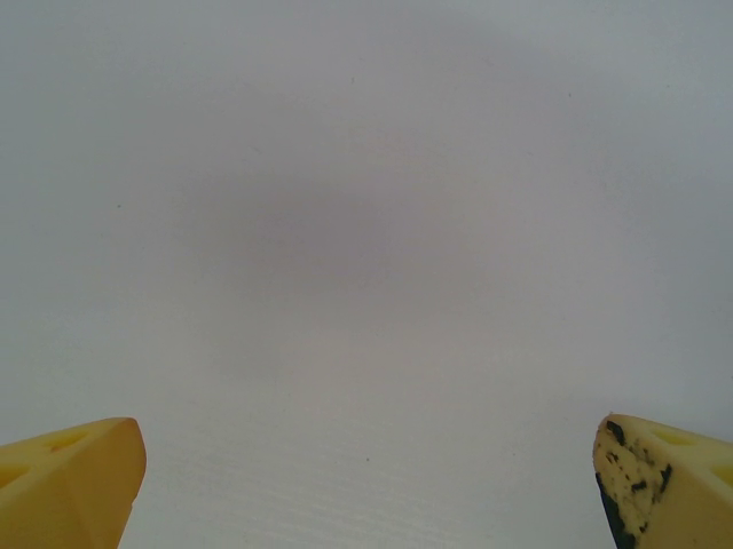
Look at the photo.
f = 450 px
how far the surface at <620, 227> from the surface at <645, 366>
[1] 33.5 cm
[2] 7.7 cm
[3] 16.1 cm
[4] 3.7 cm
2
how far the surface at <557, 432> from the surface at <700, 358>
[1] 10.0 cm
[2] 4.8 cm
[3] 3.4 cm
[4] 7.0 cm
1
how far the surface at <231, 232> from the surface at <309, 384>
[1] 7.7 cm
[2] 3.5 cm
1
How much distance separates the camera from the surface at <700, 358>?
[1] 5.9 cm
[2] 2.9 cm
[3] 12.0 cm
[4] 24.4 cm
4
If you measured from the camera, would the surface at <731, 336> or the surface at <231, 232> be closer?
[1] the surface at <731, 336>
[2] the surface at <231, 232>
2
